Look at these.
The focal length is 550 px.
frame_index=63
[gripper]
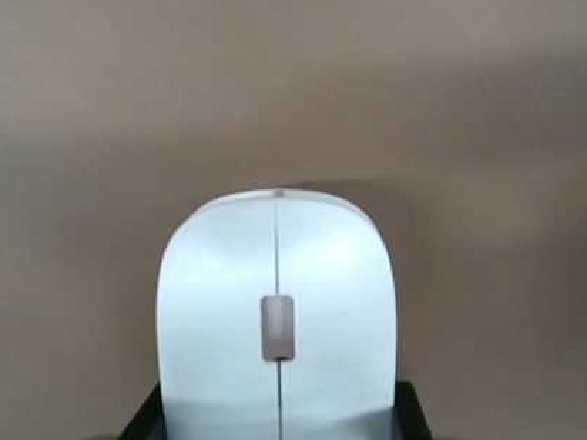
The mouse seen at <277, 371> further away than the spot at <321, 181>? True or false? False.
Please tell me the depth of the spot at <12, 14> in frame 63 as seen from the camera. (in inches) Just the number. 5.8
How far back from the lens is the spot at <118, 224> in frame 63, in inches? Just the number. 6.3
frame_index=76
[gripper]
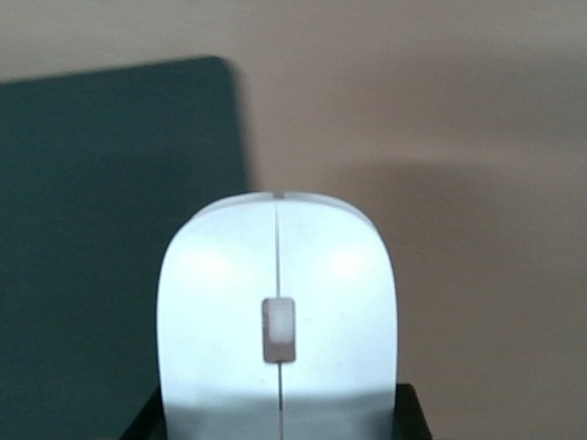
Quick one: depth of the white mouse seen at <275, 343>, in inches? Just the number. 5.0
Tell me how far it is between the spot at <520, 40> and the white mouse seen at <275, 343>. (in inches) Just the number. 5.9
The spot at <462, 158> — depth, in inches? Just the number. 8.4
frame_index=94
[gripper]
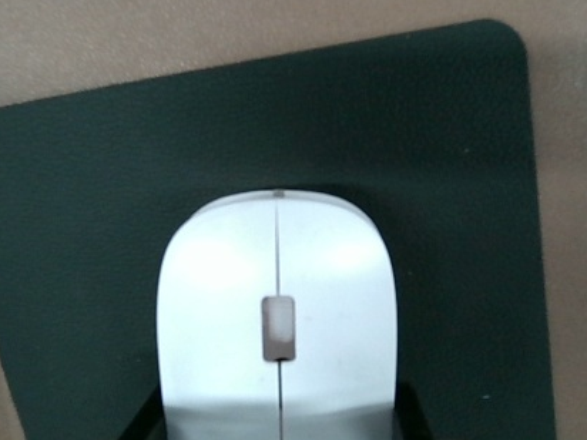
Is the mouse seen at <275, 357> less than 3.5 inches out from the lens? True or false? False.
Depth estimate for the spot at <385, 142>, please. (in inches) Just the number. 5.7
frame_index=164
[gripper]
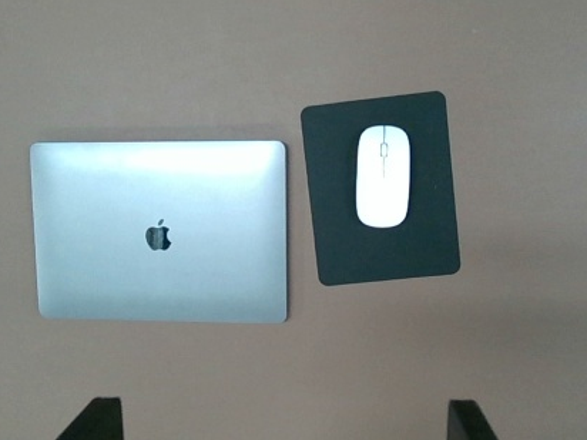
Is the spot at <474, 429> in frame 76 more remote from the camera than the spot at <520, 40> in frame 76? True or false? True.
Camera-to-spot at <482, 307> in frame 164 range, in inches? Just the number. 24.7
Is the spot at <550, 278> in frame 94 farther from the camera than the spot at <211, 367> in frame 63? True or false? True.
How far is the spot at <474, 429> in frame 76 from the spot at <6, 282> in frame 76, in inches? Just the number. 8.6
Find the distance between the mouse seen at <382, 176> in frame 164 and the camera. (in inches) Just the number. 24.0
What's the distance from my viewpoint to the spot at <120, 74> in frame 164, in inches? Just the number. 25.6
